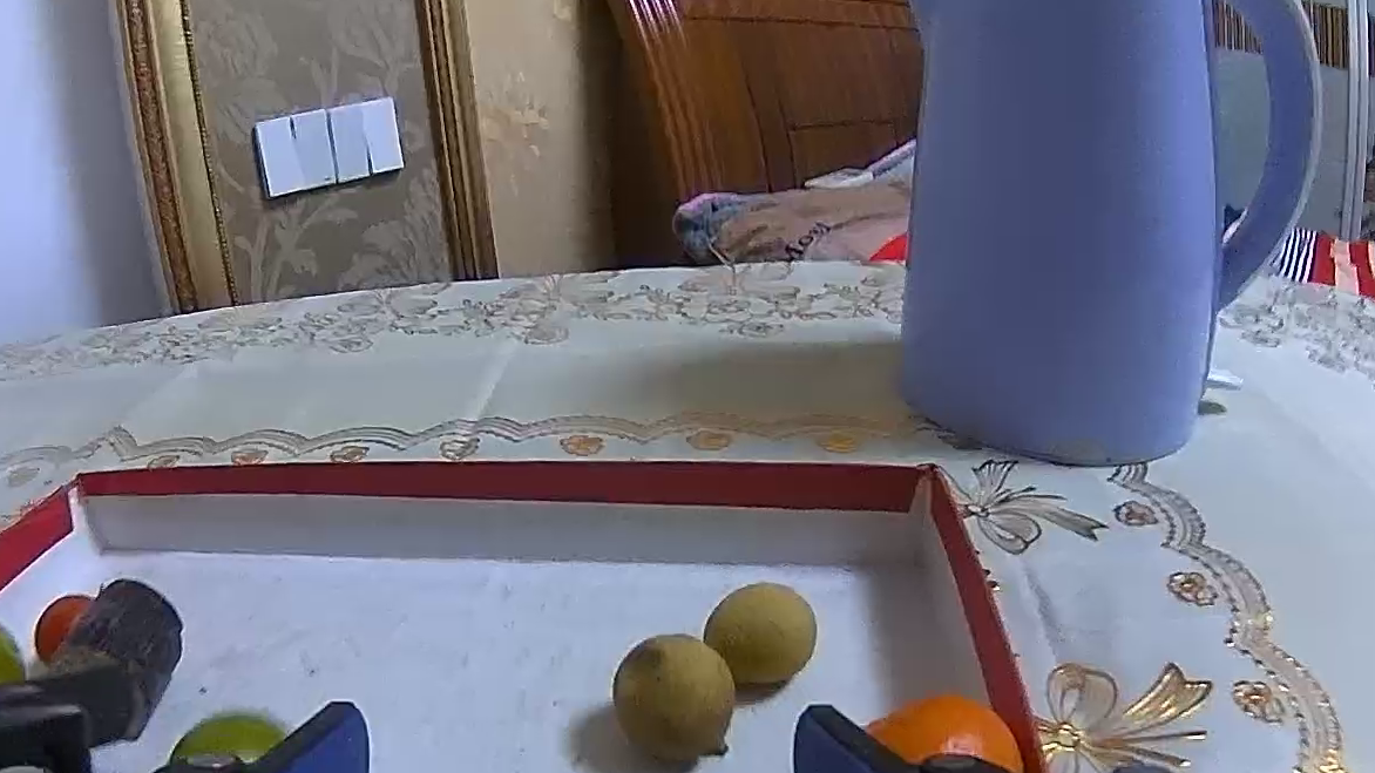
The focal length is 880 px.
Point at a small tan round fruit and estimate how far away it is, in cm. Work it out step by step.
Location: (675, 694)
Edge pixels: (674, 635), (674, 760)
Size in the image = 760 − 635 = 125 px
Physical size ≈ 2.9 cm
Distance from the camera = focal length × physical size / size in the image = 880 × 2.9 / 125 = 20.4 cm
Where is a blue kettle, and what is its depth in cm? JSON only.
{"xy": [1072, 266], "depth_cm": 29.1}
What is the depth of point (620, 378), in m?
0.423
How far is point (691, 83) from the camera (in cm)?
111.5
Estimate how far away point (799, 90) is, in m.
1.243
